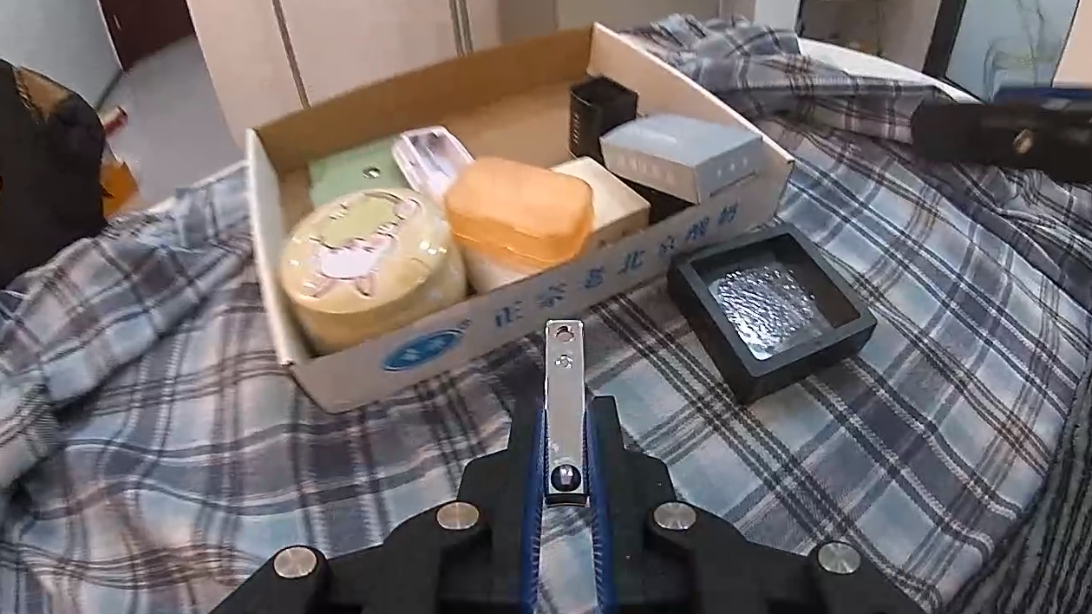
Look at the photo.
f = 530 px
To get to the orange case at pixel x=519, y=209, what vertical direction in the photo does the cardboard box at pixel x=528, y=316 need to move in?
1: down
2: up
Answer: 2
The black square frame box at pixel x=772, y=308 stays put; if you carried the black cup there, would you move it right or left across the image?
1: left
2: right
Answer: 2
With respect to the camera, is the silver nail clipper moved farther or closer when it's brought to the cardboard box at pixel x=528, y=316?
1: closer
2: farther
Answer: 2
Someone wants to drag the orange case at pixel x=519, y=209 to the black square frame box at pixel x=772, y=308. Do they drag it right or left in the picture?
1: left
2: right
Answer: 2
